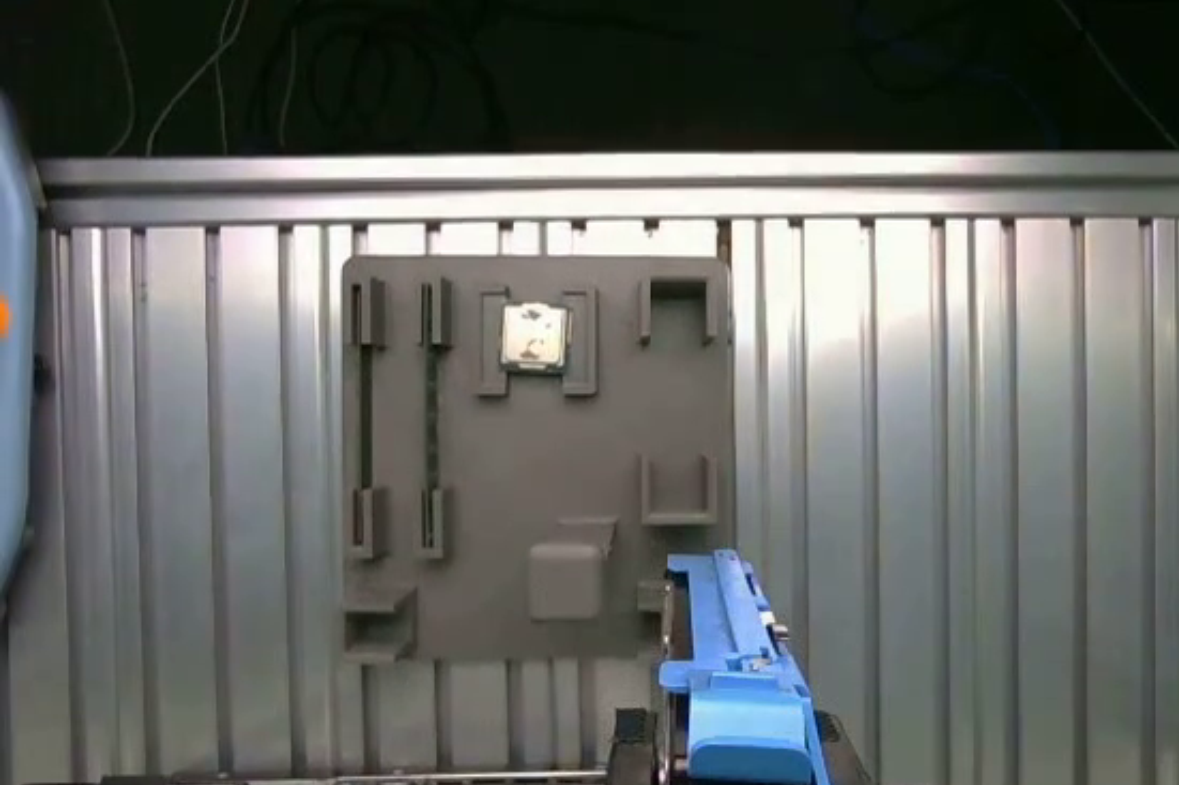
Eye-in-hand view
camera-nearest of the ribbed metal table located at (x=1026, y=450) and the disk located at (x=732, y=717): The disk.
breadth of the grey fixture plate located at (x=538, y=450): 20.6 centimetres.
the grey fixture plate located at (x=538, y=450) camera distance: 45.3 centimetres.
